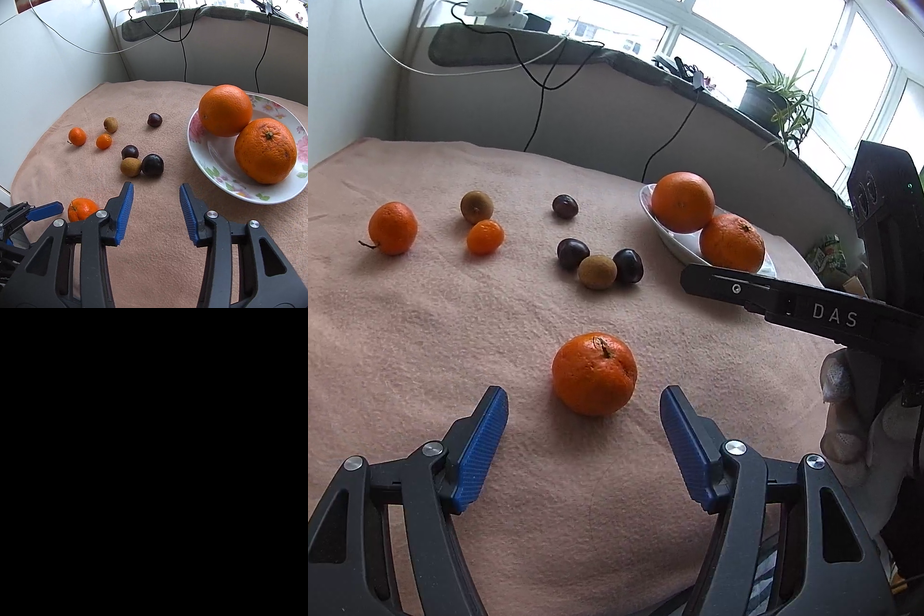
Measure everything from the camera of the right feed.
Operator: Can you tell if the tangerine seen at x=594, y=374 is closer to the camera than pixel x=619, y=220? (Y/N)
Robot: Y
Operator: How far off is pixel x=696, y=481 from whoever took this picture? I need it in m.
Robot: Estimated at 0.074 metres.
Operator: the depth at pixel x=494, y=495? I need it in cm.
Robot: Maybe 9.3 centimetres.
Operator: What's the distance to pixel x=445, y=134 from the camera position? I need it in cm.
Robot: Looks like 39.2 centimetres.
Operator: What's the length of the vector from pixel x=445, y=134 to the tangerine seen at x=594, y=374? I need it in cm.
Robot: I get 52.7 centimetres.
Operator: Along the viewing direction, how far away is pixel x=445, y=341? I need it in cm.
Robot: Pixel x=445, y=341 sits about 13.3 centimetres away.
